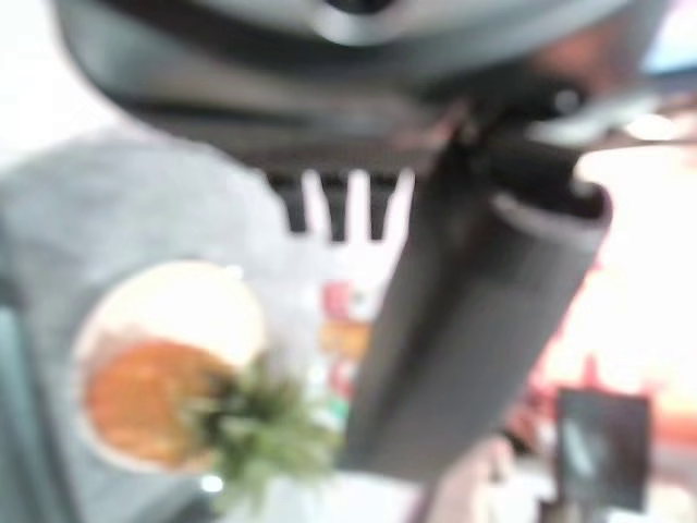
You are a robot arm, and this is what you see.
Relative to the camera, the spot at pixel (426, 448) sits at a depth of 100 millimetres.
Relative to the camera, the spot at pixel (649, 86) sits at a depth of 48 millimetres.
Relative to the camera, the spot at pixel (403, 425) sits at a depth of 95 millimetres.
